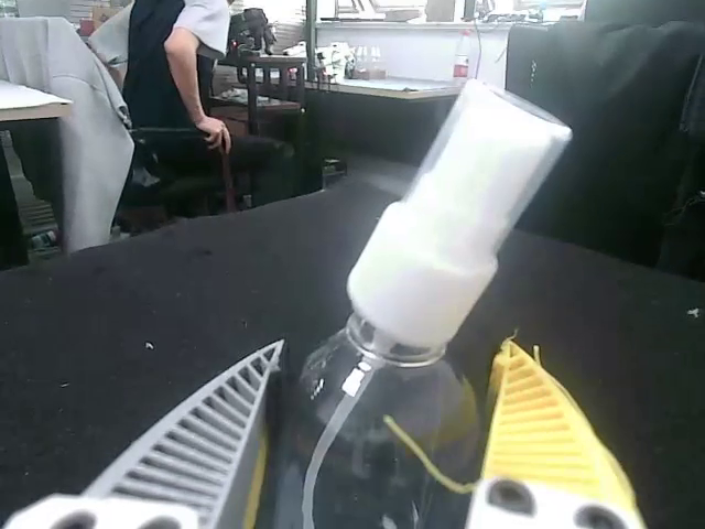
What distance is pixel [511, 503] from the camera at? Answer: approx. 3.0in
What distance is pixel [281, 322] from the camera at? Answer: approx. 12.3in
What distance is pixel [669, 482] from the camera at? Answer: approx. 8.4in
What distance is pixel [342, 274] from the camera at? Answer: approx. 15.0in
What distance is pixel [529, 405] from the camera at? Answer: approx. 3.9in
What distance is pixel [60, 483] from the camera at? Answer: approx. 7.8in
